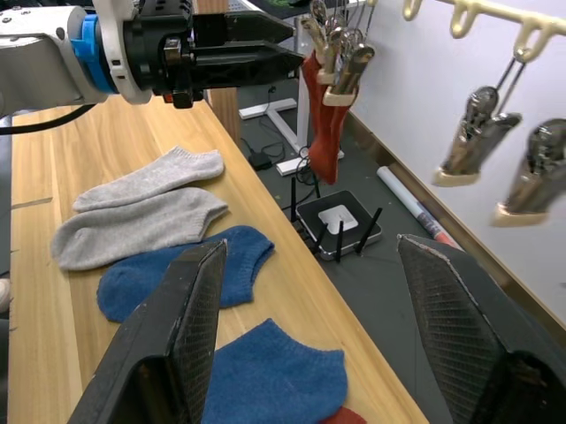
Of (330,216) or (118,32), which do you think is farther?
(330,216)

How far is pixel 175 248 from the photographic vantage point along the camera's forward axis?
377 millimetres

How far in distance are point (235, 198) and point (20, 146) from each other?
0.351 m

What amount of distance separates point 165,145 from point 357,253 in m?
0.821

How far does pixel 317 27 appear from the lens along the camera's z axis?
0.829ft

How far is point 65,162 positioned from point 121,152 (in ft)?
0.253

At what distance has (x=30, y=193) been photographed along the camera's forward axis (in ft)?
1.467

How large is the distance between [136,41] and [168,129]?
349 millimetres

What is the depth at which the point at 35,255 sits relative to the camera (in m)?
0.381

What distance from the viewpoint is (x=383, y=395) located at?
0.938ft

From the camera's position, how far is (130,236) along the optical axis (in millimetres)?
389

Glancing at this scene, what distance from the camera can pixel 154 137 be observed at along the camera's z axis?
0.536 meters

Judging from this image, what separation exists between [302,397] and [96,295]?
225 millimetres

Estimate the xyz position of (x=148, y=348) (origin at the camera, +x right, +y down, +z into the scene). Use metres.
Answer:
(-0.024, 0.024, 0.061)

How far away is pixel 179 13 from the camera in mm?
215

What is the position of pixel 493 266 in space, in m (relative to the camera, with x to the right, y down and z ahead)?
(0.669, 0.176, 1.091)

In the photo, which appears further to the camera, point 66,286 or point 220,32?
point 66,286

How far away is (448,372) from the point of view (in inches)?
2.98

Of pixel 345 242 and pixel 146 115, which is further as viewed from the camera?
pixel 345 242

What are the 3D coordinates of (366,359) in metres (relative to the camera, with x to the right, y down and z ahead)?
(0.074, 0.132, 0.305)

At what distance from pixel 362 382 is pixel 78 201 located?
1.219 feet

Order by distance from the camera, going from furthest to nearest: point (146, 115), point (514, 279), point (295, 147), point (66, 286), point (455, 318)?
1. point (295, 147)
2. point (514, 279)
3. point (146, 115)
4. point (66, 286)
5. point (455, 318)

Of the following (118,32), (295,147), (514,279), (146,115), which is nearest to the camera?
(118,32)
